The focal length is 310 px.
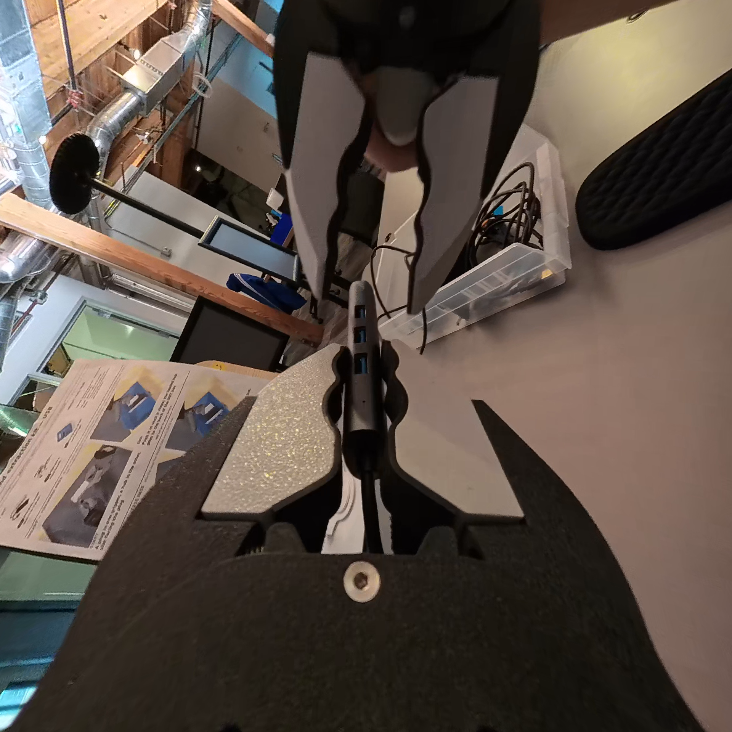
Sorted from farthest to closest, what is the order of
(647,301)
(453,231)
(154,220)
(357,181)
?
(154,220), (357,181), (647,301), (453,231)

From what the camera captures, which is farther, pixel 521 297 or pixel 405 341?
pixel 405 341

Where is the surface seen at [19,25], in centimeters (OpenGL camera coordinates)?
(-204.8, 201.4, -181.6)

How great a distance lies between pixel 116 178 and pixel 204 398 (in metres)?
5.550

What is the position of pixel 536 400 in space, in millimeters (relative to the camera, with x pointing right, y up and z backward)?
(188, -38, -338)

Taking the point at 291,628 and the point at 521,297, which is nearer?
the point at 291,628

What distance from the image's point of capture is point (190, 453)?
75mm

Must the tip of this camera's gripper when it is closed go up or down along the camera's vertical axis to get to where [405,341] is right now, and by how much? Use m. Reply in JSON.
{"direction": "up", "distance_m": 0.034}

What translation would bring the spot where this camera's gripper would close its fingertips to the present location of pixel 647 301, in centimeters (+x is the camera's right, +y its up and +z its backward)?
(25.9, 5.0, -13.8)

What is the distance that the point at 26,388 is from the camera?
3.115m

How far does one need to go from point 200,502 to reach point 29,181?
12.951 feet

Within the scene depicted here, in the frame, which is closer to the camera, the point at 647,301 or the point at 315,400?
the point at 315,400

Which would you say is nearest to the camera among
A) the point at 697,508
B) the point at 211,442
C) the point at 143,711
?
the point at 143,711

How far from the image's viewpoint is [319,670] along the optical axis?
0.133 ft

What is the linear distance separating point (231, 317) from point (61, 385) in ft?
1.717

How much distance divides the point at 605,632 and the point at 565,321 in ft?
1.178

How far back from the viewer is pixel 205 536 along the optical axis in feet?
0.192

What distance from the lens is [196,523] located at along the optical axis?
0.061m

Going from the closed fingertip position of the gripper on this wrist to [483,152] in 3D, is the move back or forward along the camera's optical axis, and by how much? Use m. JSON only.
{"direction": "back", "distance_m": 0.021}

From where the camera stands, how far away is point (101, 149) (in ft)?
10.827

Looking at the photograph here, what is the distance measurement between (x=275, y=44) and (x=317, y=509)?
167 millimetres

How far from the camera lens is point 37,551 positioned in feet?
1.285

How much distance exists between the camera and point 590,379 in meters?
0.299

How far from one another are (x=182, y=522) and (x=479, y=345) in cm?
42.9

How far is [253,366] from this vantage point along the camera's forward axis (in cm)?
106.3

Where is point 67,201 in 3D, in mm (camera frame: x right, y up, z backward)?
(-1542, 852, -1587)

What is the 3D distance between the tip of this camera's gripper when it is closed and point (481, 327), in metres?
0.350
